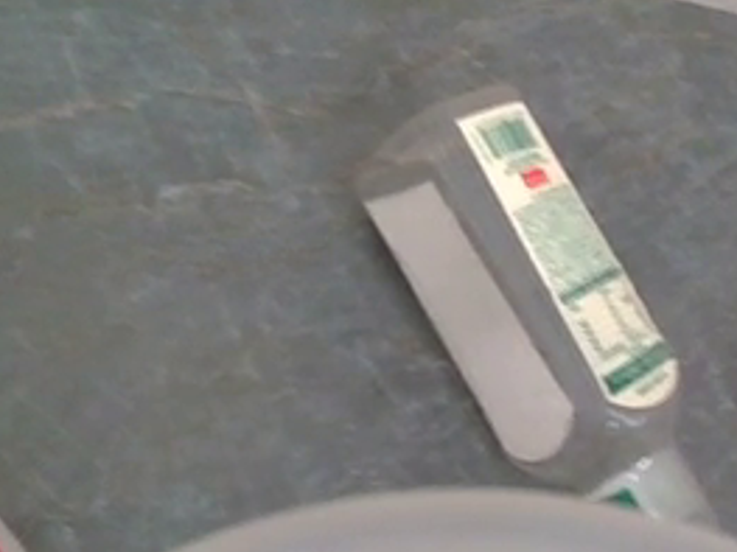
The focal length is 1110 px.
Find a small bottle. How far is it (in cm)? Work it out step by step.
Position in the image: (556, 346)
Edges: (464, 376), (630, 281)
Size in the image = √((630 - 464)² + (376 - 281)²) = 191 px
Physical size ≈ 6.8 cm
Depth = focal length · physical size / size in the image = 1110 · 6.8 / 191 = 39.5 cm
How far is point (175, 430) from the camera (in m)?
0.345
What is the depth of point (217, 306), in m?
0.372
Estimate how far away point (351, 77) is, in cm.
45.1
